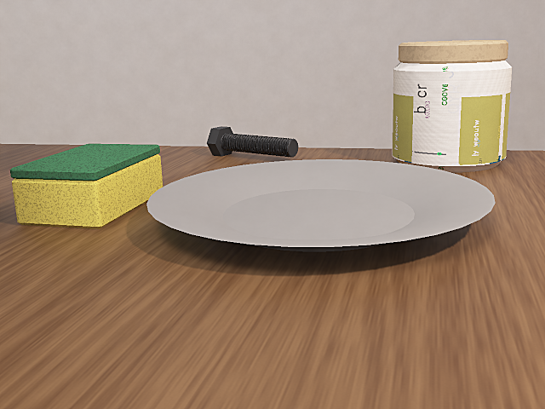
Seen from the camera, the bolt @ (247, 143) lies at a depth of 544 mm.
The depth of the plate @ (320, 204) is 383 mm.
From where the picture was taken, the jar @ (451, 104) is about 455 mm away.
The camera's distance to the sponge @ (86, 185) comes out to 353 mm.
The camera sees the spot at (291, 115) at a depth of 3075 mm.
